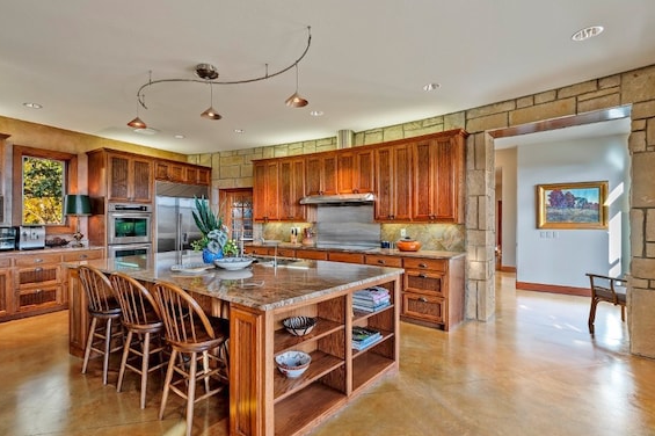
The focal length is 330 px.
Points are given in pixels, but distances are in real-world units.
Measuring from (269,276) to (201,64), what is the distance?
2120mm

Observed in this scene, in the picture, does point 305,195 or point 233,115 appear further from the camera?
point 305,195

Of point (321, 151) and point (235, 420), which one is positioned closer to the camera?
point (235, 420)

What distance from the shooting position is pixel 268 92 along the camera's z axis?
3.83 m

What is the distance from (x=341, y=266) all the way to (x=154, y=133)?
14.3 ft

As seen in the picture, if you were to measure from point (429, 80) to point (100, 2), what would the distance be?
294cm

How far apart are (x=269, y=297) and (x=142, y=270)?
4.89ft

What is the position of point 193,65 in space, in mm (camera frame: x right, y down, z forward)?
(-1282, -1439, 3124)

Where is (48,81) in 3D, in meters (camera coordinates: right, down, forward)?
(-2.95, -1.43, 3.39)

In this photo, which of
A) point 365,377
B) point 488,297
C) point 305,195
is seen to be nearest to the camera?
point 365,377

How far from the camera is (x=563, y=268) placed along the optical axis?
6214 millimetres

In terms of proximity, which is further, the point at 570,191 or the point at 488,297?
the point at 570,191

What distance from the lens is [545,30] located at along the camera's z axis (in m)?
2.70

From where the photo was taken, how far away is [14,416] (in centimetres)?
206

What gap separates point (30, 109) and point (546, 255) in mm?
8564

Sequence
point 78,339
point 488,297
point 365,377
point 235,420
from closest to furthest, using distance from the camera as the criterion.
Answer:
point 235,420, point 365,377, point 78,339, point 488,297

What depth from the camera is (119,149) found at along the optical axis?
5.96 m

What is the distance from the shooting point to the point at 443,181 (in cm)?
443

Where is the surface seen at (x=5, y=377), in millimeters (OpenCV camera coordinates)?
(-2686, 1329, 2582)

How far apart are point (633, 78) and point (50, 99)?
6323mm

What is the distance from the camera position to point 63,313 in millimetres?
4448

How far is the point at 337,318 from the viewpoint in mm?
2299

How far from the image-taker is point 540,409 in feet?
7.67
